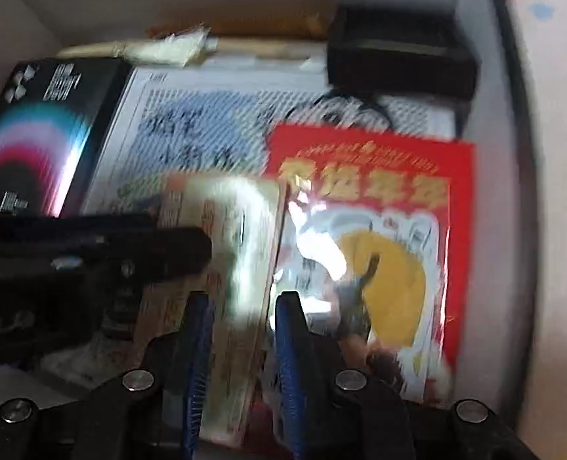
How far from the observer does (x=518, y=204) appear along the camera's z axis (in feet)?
0.325

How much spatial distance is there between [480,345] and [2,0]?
0.333 m

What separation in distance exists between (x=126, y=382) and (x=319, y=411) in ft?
0.131

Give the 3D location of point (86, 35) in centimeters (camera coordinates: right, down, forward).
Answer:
(-14.1, -14.1, 24.3)

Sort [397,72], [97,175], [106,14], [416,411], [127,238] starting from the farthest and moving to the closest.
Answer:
[106,14]
[97,175]
[397,72]
[127,238]
[416,411]

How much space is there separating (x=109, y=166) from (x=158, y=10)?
109mm

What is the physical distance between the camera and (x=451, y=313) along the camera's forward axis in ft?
0.462

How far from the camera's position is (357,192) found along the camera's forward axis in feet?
0.528

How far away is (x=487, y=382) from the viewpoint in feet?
0.326

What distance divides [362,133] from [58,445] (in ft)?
0.513

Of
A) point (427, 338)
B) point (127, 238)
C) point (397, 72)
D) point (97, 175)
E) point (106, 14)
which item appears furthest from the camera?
point (106, 14)

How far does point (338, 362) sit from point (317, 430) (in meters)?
0.021

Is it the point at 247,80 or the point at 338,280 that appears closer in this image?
the point at 338,280

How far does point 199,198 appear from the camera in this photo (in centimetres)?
17.3

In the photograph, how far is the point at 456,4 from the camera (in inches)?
7.13

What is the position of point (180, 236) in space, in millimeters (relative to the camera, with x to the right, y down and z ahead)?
(-34, 2, 131)

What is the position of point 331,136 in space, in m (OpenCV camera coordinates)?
(0.021, -0.040, 0.171)

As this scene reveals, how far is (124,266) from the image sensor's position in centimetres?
10.5

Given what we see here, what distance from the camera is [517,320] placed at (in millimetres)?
88

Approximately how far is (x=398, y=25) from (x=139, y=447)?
0.212 meters

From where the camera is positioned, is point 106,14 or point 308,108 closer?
point 308,108

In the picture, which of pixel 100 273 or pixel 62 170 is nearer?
pixel 100 273

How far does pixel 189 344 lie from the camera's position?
0.091 meters
